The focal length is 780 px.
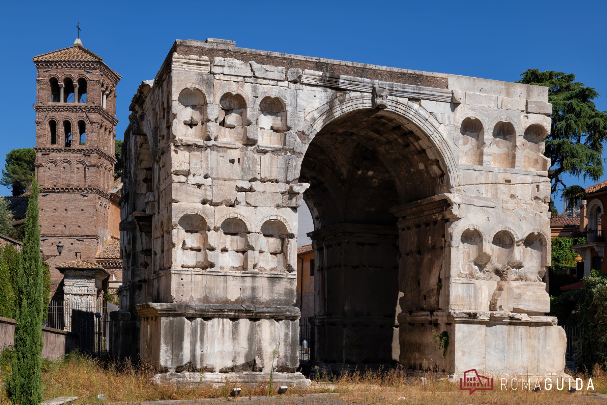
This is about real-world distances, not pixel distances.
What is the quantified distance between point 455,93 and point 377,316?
616 centimetres

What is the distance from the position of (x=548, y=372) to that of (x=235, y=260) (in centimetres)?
657

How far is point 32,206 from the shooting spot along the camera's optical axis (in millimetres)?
9562

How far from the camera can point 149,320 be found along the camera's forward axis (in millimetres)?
14102

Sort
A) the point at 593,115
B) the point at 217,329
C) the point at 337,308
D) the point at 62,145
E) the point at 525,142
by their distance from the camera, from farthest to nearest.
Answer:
the point at 62,145 → the point at 593,115 → the point at 337,308 → the point at 525,142 → the point at 217,329

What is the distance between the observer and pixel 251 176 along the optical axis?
553 inches

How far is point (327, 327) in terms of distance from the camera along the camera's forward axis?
62.5 feet

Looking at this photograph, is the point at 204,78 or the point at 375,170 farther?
the point at 375,170

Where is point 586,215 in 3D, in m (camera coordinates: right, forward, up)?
(12.36, 33.91, -0.55)

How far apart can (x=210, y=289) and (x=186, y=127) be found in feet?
9.67

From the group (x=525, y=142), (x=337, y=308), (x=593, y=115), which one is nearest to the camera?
(x=525, y=142)

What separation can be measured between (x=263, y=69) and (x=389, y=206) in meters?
6.64

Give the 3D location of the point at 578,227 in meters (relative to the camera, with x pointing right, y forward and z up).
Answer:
(13.87, 39.06, -1.28)

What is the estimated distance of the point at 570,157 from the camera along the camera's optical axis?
31500 millimetres

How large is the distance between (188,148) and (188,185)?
668 mm

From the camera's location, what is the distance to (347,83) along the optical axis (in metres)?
14.9

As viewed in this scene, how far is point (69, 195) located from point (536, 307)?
40.8 meters

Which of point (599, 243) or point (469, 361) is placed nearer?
point (469, 361)

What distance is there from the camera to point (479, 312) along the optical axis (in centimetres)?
1482

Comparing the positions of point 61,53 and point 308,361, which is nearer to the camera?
point 308,361

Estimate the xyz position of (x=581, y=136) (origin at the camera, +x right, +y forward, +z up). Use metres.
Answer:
(11.61, 32.41, 2.77)

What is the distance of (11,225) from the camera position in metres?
47.5

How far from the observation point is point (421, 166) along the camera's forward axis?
634 inches
